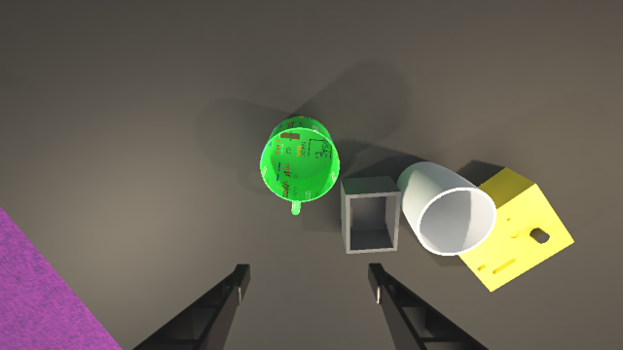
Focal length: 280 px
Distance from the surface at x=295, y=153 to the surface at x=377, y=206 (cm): 14.3
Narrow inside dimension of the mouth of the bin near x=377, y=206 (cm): 5.9
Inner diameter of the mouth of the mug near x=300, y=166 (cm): 8.5
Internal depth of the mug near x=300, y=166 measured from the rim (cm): 6.2
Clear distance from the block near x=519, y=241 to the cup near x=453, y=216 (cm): 1.6
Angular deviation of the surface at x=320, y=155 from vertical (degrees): 90
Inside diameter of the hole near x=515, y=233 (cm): 1.5
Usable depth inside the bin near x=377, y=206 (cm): 4.5
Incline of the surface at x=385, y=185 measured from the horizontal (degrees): 90
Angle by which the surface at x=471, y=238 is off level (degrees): 90
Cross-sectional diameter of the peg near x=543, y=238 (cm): 1.7
